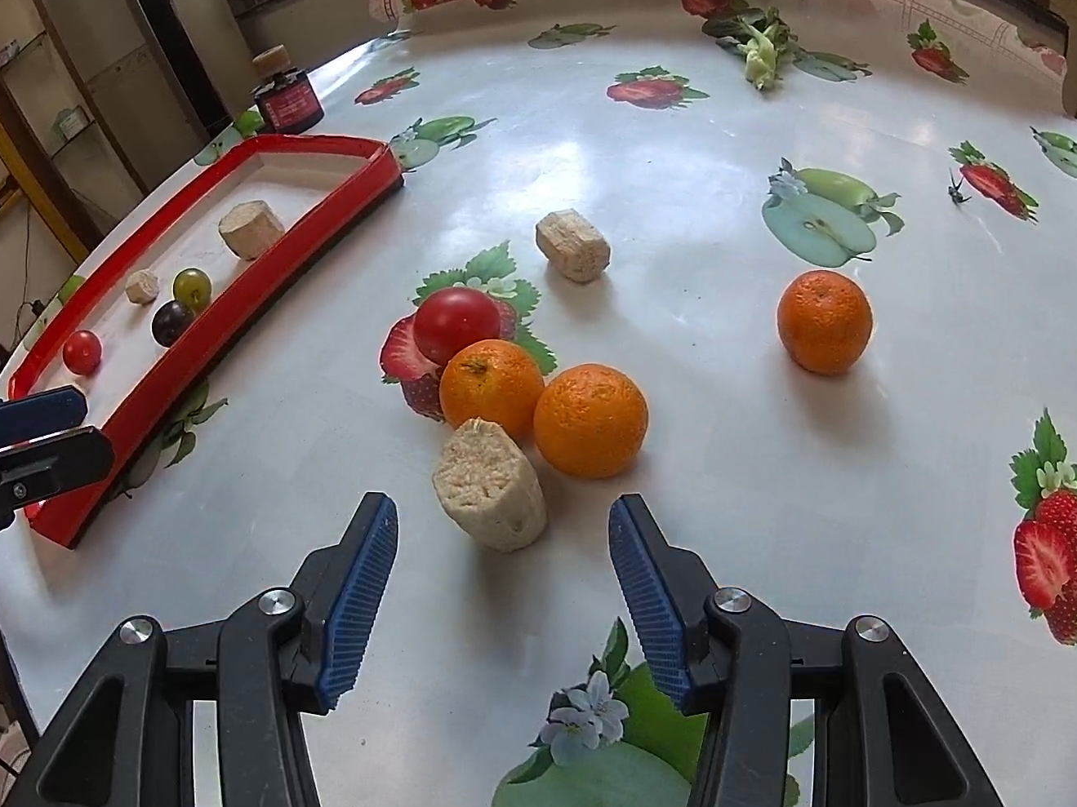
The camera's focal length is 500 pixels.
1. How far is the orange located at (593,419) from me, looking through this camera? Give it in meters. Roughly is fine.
Somewhere near 0.14m.
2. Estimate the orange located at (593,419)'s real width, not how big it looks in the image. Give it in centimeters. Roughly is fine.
Something like 3cm.
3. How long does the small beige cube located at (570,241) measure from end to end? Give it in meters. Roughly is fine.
That's around 0.03m.
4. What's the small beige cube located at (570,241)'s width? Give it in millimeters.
Roughly 23mm.
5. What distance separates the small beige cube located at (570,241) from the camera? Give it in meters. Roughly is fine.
Estimated at 0.19m.
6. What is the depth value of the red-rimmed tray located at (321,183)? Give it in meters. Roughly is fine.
It's roughly 0.32m from the lens.
